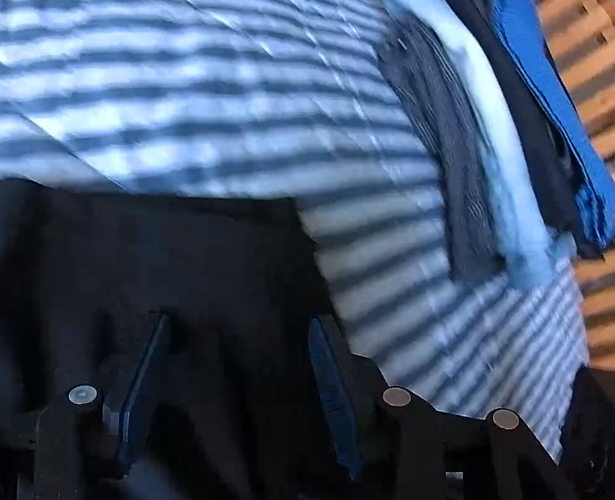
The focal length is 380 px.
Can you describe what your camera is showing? My gripper is over a piece of black fabric on a blue-and-white striped cover, with a row of folded fabric items in grey, light blue, black and bright blue at the upper right and slatted wood beyond.
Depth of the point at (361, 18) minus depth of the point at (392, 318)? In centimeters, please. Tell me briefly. Depth difference is 8.5 centimeters.
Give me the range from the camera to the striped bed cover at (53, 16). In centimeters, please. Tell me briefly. Somewhere near 12.5 centimeters.
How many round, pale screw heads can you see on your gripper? I can see three round, pale screw heads.
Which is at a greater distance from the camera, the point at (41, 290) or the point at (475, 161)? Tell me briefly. The point at (475, 161) is further.
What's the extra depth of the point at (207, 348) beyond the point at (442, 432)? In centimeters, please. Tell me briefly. About 5.6 centimeters further away.
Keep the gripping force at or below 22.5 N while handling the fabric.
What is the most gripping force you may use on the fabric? I may use at most 22.5 N of gripping force.
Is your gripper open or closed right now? My gripper is open, with its two fingers apart.
